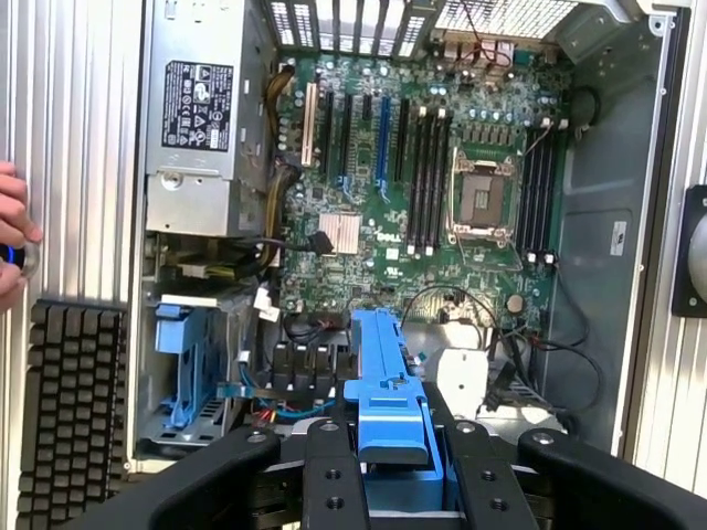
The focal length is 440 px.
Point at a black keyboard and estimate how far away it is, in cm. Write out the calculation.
Pixel: (72, 409)
Edge pixels: (24, 414), (113, 419)
Size in the image = sqrt((113 - 24)^2 + (419 - 414)^2) = 89 px
True size: about 9.4 cm
Depth = focal length * true size / size in the image = 440 * 9.4 / 89 = 46.5 cm
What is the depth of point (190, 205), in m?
0.334
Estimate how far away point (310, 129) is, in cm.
46.1
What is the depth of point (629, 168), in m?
0.368
